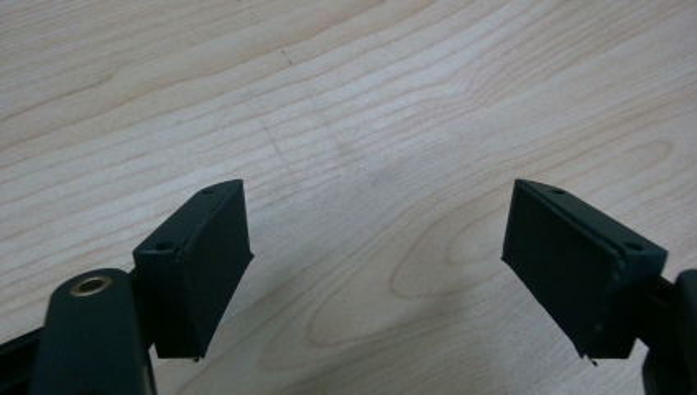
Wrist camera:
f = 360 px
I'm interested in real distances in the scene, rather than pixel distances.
Input: Judging from the image, how far is the spot at [563, 96] from the spot at [308, 259]?
Output: 12.4 cm.
Input: How far does the spot at [308, 259] lie from the point of view of this shot?
Output: 11.7 cm.
Input: Tell me the distance from the camera to the spot at [563, 96].
Output: 14.8 cm.
Input: Could you tell me how far apart the spot at [359, 157] and the spot at [515, 269] really are?
Output: 6.5 cm.
